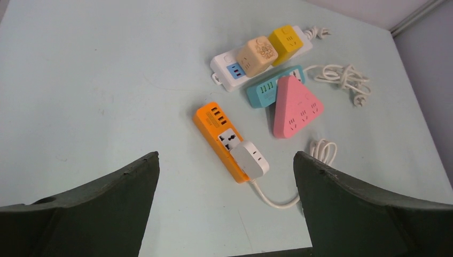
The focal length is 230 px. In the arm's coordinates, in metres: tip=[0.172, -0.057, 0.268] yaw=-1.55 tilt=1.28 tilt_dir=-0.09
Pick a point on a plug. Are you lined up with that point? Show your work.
Plug: pixel (250, 160)
Spot straight below the gripper: (171, 198)
Offset right in the image ~ 0.114 m
Offset up in the image ~ 0.057 m
Image right, in the arm's axes = (cos(yaw), sin(yaw)) = (cos(-1.55), sin(-1.55)) = (0.021, -1.000)
Image up, in the arm's axes = (-sin(yaw), cos(yaw)) = (1.000, 0.021)
Move = offset right * image right + offset up * image up = 0.114 * (0.021, -1.000) + 0.057 * (1.000, 0.021) = (0.059, -0.113) m
Target = tip + move = (0.172, -0.057) + (0.059, -0.113) = (0.231, -0.170) m
Distance to move = sqrt(0.059**2 + (-0.113)**2) = 0.127 m
Lined up (within 0.02 m)? 0.127 >= 0.02, so no
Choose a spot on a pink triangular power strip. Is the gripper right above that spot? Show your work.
Pink triangular power strip: pixel (299, 107)
Spot straight below the gripper: (171, 198)
Offset right in the image ~ 0.251 m
Offset up in the image ~ 0.194 m
Image right, in the arm's axes = (cos(yaw), sin(yaw)) = (cos(-1.55), sin(-1.55)) = (0.021, -1.000)
Image up, in the arm's axes = (-sin(yaw), cos(yaw)) = (1.000, 0.021)
Move = offset right * image right + offset up * image up = 0.251 * (0.021, -1.000) + 0.194 * (1.000, 0.021) = (0.199, -0.247) m
Target = tip + move = (0.172, -0.057) + (0.199, -0.247) = (0.371, -0.304) m
Distance to move = sqrt(0.199**2 + (-0.247)**2) = 0.317 m
Lined up (within 0.02 m)? 0.317 >= 0.02, so no
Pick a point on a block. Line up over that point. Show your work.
Block: pixel (255, 57)
Spot straight below the gripper: (171, 198)
Offset right in the image ~ 0.127 m
Offset up in the image ~ 0.260 m
Image right, in the arm's axes = (cos(yaw), sin(yaw)) = (cos(-1.55), sin(-1.55)) = (0.021, -1.000)
Image up, in the arm's axes = (-sin(yaw), cos(yaw)) = (1.000, 0.021)
Move = offset right * image right + offset up * image up = 0.127 * (0.021, -1.000) + 0.260 * (1.000, 0.021) = (0.263, -0.122) m
Target = tip + move = (0.172, -0.057) + (0.263, -0.122) = (0.435, -0.179) m
Distance to move = sqrt(0.263**2 + (-0.122)**2) = 0.290 m
Already lined up (within 0.02 m)? 0.290 >= 0.02, so no
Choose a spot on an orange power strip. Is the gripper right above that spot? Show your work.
Orange power strip: pixel (217, 129)
Spot straight below the gripper: (171, 198)
Offset right in the image ~ 0.069 m
Offset up in the image ~ 0.122 m
Image right, in the arm's axes = (cos(yaw), sin(yaw)) = (cos(-1.55), sin(-1.55)) = (0.021, -1.000)
Image up, in the arm's axes = (-sin(yaw), cos(yaw)) = (1.000, 0.021)
Move = offset right * image right + offset up * image up = 0.069 * (0.021, -1.000) + 0.122 * (1.000, 0.021) = (0.123, -0.066) m
Target = tip + move = (0.172, -0.057) + (0.123, -0.066) = (0.295, -0.123) m
Distance to move = sqrt(0.123**2 + (-0.066)**2) = 0.140 m
Lined up (within 0.02 m)? 0.140 >= 0.02, so no
